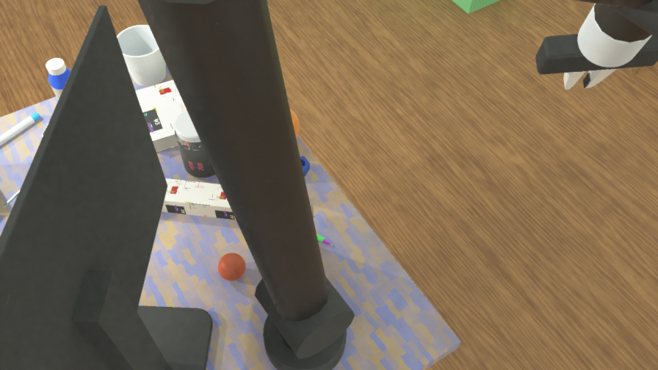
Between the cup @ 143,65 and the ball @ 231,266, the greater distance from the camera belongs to the cup.
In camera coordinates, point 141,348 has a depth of 698 mm.
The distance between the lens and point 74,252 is 564 mm.
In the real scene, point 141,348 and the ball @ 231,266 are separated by 202 mm, point to point.
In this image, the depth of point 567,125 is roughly 2039 mm.
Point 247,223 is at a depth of 496 mm.
